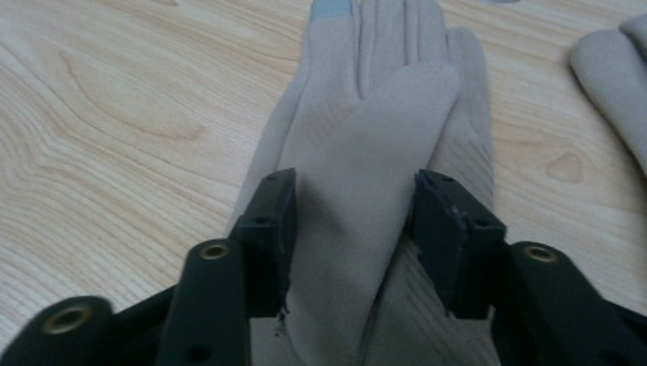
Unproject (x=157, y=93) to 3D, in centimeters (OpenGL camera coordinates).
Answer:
(-7.5, 4.0, -15.0)

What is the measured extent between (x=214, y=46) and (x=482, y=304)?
159mm

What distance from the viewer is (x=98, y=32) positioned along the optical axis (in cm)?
17.3

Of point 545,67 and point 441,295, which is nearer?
point 441,295

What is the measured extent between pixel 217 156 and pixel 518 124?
0.12m

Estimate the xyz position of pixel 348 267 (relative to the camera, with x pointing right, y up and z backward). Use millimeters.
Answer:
(7, -22, -85)

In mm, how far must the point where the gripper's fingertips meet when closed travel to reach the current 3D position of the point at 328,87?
40

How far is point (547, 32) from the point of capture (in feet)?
0.52

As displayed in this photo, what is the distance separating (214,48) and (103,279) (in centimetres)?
11.4

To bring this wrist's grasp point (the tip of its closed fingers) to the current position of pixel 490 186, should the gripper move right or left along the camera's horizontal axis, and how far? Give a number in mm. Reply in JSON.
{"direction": "right", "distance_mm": 46}

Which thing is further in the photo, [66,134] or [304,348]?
[66,134]

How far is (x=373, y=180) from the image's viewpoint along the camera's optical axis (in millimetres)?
91

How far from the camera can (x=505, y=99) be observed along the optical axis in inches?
5.48

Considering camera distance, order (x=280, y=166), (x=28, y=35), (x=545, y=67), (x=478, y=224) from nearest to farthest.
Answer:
(x=478, y=224) < (x=280, y=166) < (x=545, y=67) < (x=28, y=35)

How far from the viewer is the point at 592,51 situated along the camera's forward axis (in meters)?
0.14

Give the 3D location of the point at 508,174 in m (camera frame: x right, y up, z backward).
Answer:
(0.069, 0.003, -0.122)

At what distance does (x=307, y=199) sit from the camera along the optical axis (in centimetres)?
9.4

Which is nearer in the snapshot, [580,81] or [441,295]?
[441,295]

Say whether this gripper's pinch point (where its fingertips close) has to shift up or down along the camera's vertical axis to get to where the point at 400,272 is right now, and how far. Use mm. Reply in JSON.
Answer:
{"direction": "down", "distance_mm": 17}

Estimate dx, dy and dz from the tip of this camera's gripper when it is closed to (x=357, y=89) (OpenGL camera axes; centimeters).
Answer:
(0.3, 3.9, -0.2)

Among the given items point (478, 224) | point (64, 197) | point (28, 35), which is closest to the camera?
point (478, 224)

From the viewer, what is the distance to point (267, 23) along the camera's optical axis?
6.71 inches

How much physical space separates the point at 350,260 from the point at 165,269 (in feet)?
0.21

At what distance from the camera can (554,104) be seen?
137mm

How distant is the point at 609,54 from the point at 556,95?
0.086 ft

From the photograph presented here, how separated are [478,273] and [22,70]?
0.21m

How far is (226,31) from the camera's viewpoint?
0.555 feet
